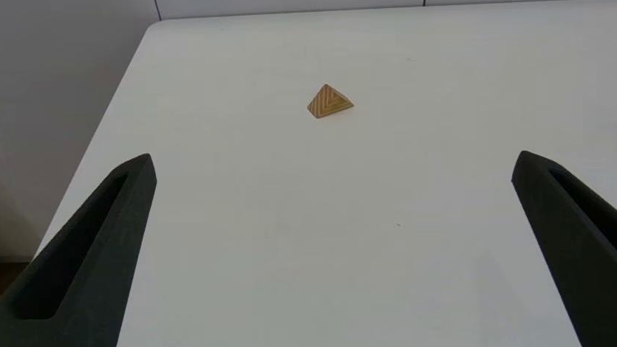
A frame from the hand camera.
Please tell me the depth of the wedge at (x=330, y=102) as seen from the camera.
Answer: It's roughly 52.5cm from the lens.
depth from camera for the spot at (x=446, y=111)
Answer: Somewhere near 52.4cm.
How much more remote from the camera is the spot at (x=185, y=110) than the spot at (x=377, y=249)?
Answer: Just about 15.5cm.
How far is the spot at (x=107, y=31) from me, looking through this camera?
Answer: The depth is 74.2cm.
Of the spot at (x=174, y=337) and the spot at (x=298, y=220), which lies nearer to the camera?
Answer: The spot at (x=174, y=337) is nearer the lens.
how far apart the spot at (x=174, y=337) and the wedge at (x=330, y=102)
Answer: Somewhere around 29.5cm.
